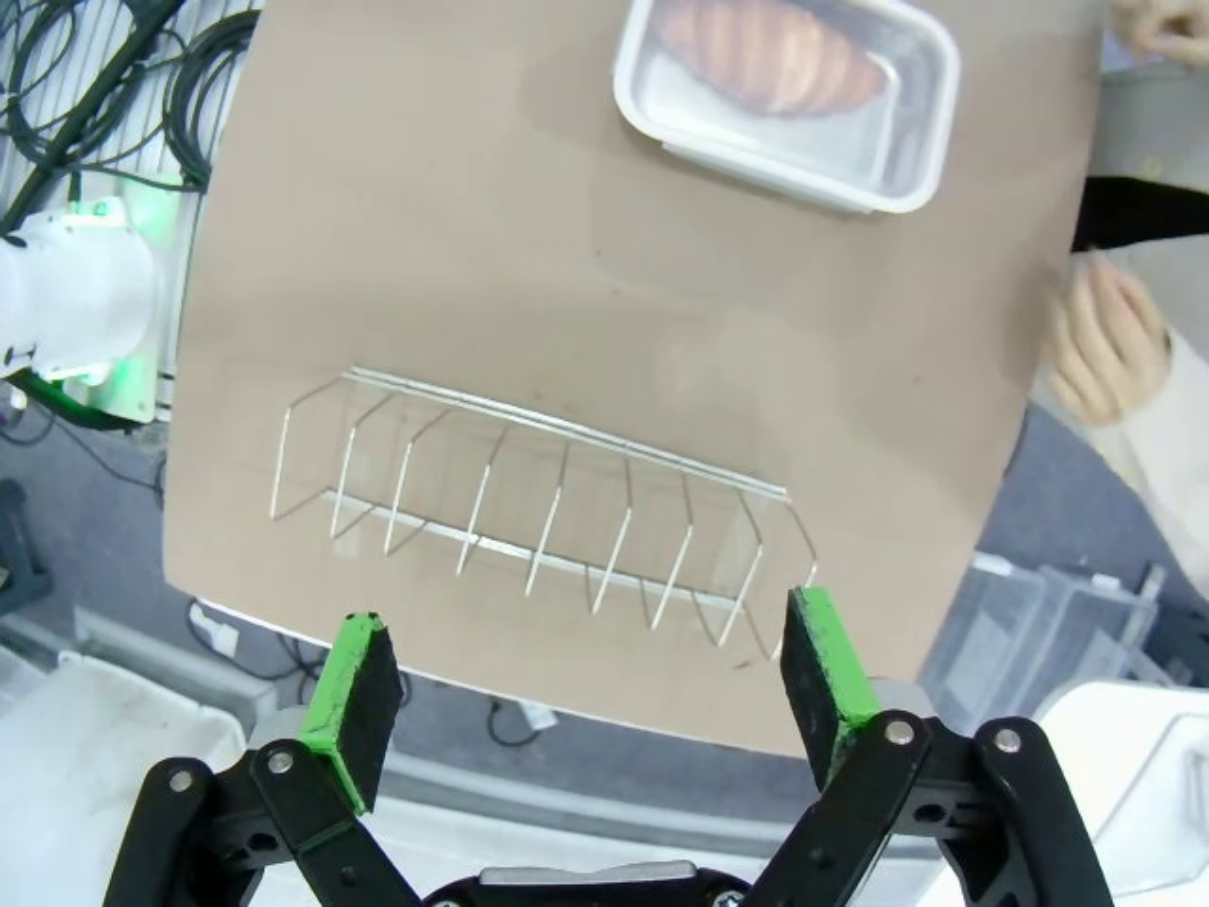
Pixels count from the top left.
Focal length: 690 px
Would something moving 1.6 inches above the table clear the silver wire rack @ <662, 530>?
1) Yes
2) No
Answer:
1
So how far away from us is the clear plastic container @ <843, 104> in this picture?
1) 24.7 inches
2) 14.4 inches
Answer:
2
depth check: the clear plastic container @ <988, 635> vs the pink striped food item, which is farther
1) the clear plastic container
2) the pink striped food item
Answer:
1
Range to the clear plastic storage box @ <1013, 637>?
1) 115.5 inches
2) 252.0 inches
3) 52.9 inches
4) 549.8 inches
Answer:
3
